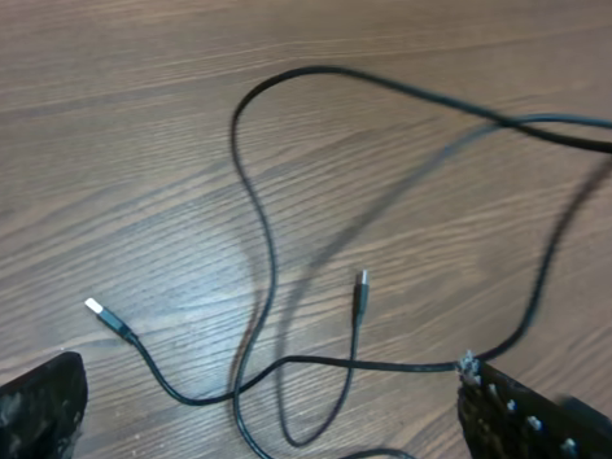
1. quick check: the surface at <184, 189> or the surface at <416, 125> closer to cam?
The surface at <184, 189>
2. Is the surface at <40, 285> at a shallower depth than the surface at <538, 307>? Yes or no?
Yes
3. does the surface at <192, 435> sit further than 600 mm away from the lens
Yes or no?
No
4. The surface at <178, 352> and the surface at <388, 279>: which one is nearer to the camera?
The surface at <178, 352>
